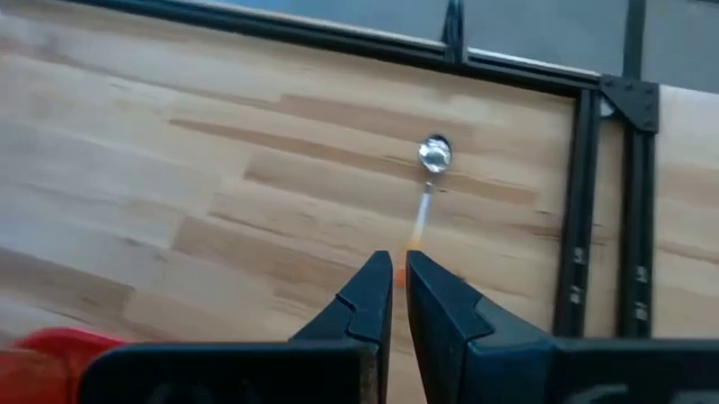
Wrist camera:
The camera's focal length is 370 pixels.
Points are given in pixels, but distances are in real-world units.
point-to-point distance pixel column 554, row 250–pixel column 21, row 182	57.7 cm
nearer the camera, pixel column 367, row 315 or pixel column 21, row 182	pixel column 367, row 315
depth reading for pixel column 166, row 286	35.9 cm
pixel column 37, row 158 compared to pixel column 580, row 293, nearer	pixel column 580, row 293
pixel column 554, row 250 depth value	35.5 cm
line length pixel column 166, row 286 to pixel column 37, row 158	23.0 cm
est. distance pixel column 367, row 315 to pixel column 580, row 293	32.9 cm
